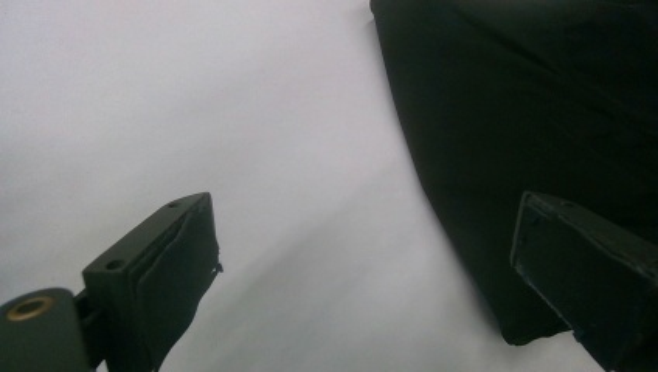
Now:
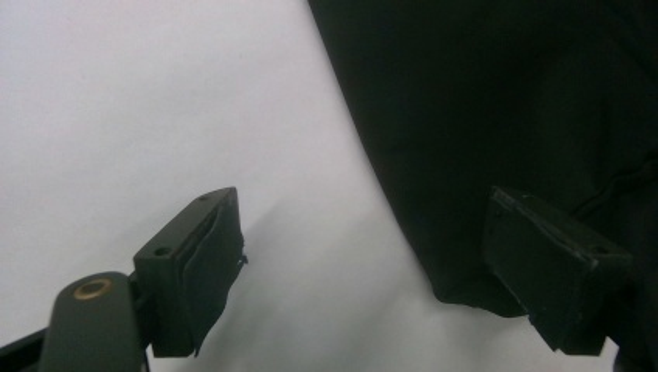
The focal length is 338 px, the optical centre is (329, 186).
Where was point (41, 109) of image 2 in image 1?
[254, 147]
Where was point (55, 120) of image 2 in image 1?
[266, 157]
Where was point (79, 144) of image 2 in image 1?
[287, 178]
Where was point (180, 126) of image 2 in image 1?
[362, 167]
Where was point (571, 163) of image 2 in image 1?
out of view
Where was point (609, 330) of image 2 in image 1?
on the gripper
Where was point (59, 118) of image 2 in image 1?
[269, 155]
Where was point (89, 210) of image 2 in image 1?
[302, 233]
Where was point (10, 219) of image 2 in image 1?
[247, 237]
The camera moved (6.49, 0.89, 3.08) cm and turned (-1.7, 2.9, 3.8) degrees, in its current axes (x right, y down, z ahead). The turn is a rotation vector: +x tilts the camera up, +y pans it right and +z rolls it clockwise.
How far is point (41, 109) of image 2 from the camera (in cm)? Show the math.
Match in image 1: (254, 147)
Lens distortion: small
With the camera's turn undone = (254, 147) rotated by (1.7, -2.9, -3.8) degrees = (233, 142)
Parallax in x = 233 − 41 = 192 px
Pixels from centre = 233 − 329 = -96 px
Depth = (focal length × move right − pixels from centre × move ahead) ÷ parallax = (338 × 6.49 − (-96) × 3.08) ÷ 192 = (2193.62 − (-295.68)) ÷ 192 = 2489.3 ÷ 192 = 13.0 cm
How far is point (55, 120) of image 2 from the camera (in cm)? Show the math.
Match in image 1: (266, 157)
Lens distortion: small
With the camera's turn undone = (266, 157) rotated by (1.7, -2.9, -3.8) degrees = (246, 151)
Parallax in x = 246 − 55 = 191 px
Pixels from centre = 246 − 329 = -83 px
Depth = (focal length × move right − pixels from centre × move ahead) ÷ parallax = (338 × 6.49 − (-83) × 3.08) ÷ 191 = (2193.62 − (-255.64)) ÷ 191 = 2449.26 ÷ 191 = 12.8 cm
